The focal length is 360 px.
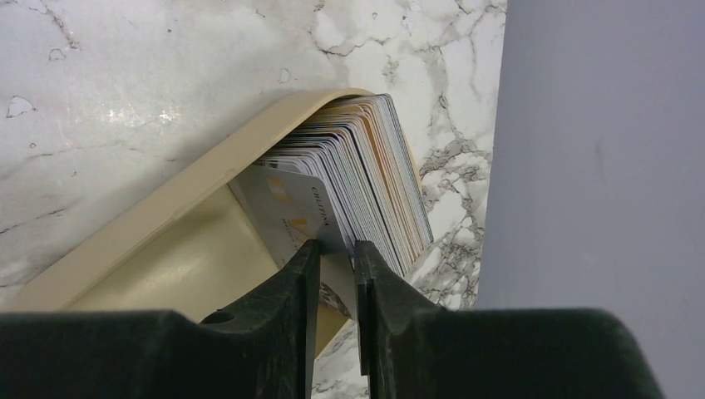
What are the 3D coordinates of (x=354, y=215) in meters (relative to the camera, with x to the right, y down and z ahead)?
(0.000, 0.005, 0.145)

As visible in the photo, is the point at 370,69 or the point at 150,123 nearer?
the point at 150,123

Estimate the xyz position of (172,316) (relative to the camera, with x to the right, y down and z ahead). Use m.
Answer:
(-0.017, 0.011, 0.033)

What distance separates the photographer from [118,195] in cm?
14.2

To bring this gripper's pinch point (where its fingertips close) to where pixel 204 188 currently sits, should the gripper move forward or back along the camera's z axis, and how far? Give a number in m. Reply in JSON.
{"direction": "back", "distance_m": 0.028}

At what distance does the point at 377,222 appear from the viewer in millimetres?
155

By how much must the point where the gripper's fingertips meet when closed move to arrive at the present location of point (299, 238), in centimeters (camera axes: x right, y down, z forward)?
(-1.8, -0.2, 1.2)

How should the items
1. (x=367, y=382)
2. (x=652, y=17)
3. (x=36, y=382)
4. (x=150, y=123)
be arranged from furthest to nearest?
(x=652, y=17), (x=150, y=123), (x=367, y=382), (x=36, y=382)

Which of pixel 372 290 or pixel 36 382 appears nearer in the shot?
pixel 36 382

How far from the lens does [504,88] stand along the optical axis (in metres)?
0.345

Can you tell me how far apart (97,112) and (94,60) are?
18 mm

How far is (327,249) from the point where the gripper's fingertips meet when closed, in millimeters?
6

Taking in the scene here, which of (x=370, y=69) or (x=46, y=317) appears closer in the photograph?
(x=46, y=317)

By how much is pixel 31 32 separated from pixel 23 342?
133 millimetres

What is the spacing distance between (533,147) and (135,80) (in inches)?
12.66

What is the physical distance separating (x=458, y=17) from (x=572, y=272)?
9.75 inches

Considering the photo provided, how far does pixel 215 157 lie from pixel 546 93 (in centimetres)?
29.9

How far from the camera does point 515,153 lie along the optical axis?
350 millimetres

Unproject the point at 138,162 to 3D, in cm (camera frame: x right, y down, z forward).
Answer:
(-8.7, -1.6, 14.4)

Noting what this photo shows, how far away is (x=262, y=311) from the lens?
76 millimetres

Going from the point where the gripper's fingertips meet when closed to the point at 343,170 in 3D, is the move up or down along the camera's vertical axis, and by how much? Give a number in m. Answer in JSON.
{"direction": "up", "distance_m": 0.030}

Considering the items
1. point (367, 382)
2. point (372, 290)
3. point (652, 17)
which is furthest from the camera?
point (652, 17)

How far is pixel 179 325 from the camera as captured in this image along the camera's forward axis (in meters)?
0.033

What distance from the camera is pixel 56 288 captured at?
0.109m

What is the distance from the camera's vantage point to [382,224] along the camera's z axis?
0.514ft

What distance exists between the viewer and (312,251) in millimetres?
126

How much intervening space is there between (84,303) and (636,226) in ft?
1.204
